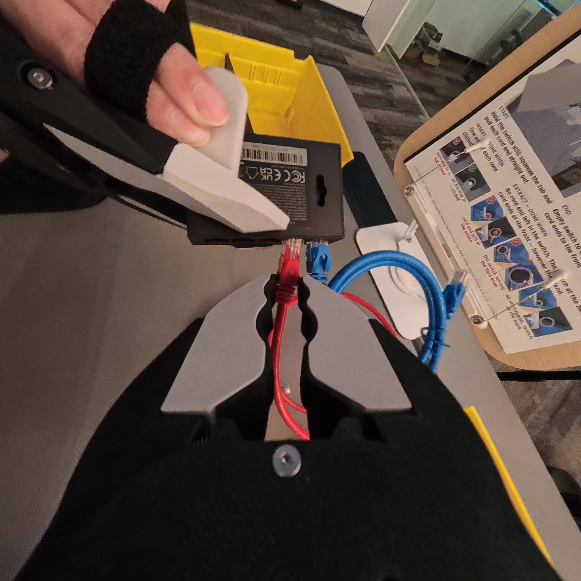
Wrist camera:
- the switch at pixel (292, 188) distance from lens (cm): 13.7
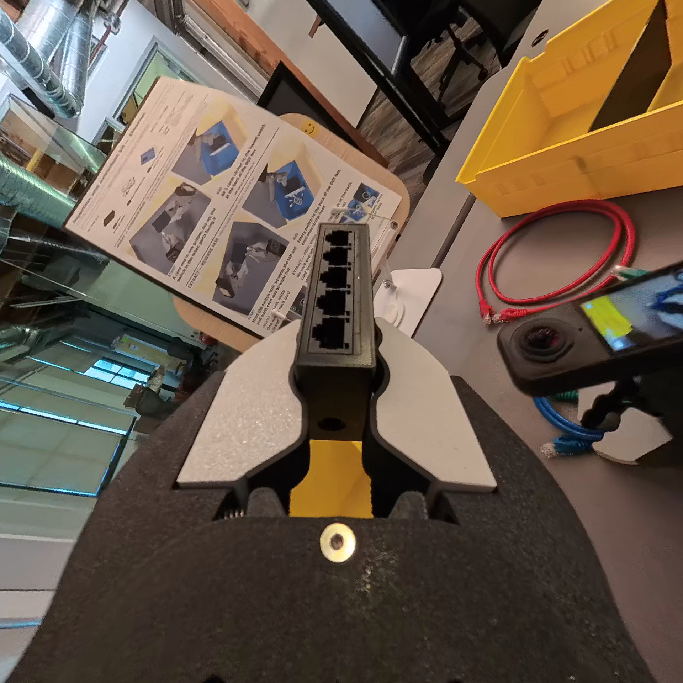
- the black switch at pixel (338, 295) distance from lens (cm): 10.3
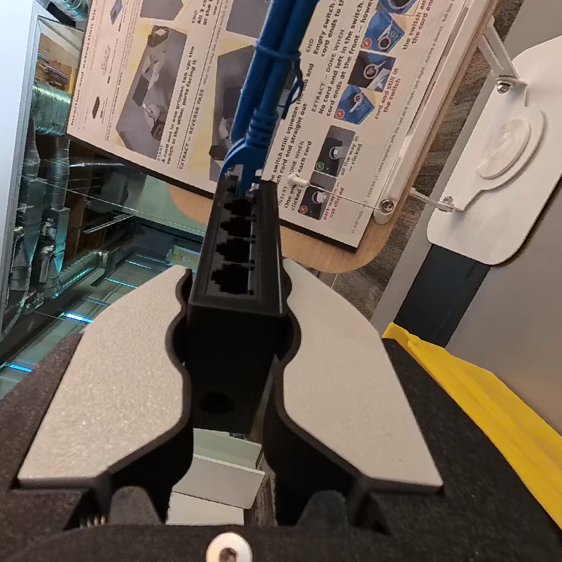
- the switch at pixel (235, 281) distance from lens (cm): 10.5
